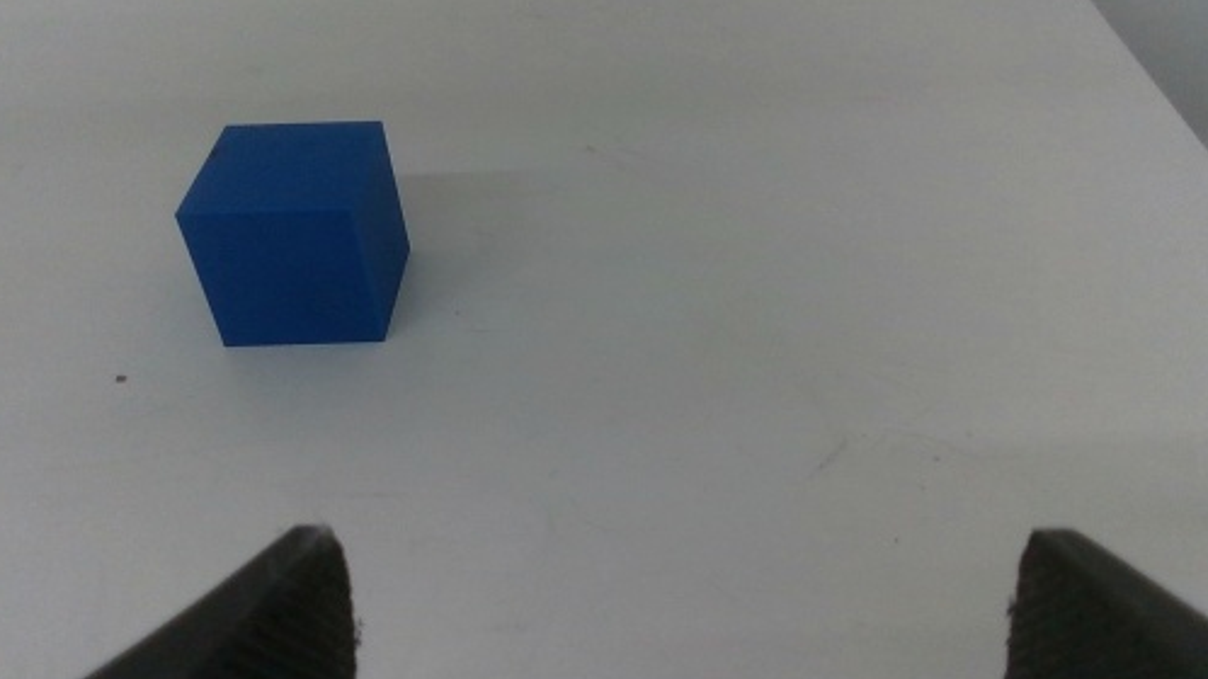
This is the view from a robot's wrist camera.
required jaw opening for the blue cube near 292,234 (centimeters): 7
